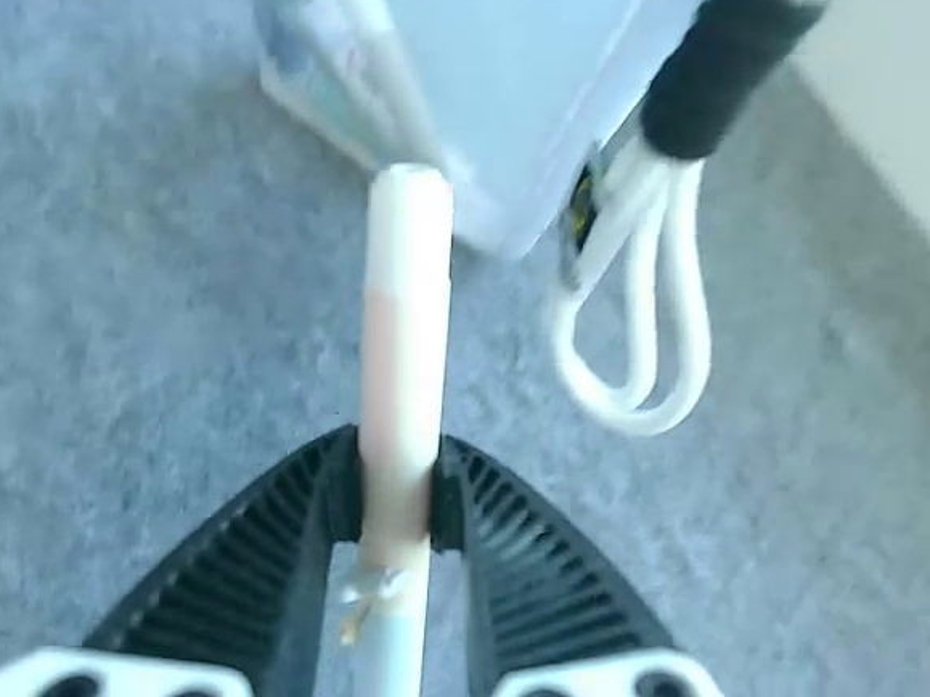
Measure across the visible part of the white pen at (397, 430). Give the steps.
Actual size ≈ 1.3 cm
Endpoints: (359, 428), (439, 434)
Size in pixels = √((439 - 359)² + (434 - 428)²) = 80 px
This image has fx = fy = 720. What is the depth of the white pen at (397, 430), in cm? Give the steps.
Distance = focal length · actual size / size in pixels = 720 · 1.3 / 80 = 11.7 cm
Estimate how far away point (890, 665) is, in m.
0.27
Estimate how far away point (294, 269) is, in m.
0.25
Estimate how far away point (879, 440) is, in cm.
32.4
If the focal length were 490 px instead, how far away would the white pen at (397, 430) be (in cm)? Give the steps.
Distance = focal length · actual size / size in pixels = 490 · 1.3 / 80 = 8.0 cm
